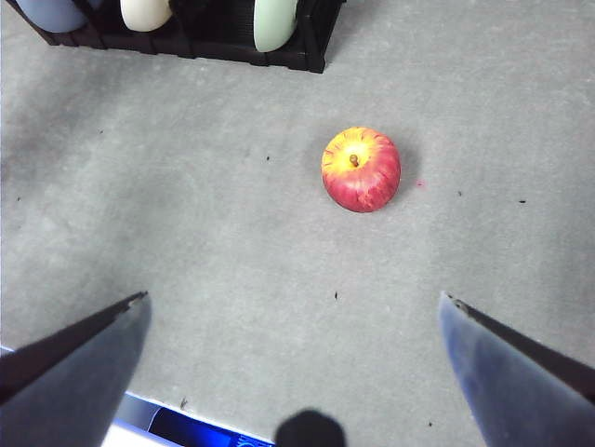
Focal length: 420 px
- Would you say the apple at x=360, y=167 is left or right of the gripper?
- Right
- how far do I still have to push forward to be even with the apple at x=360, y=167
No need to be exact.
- 9 in
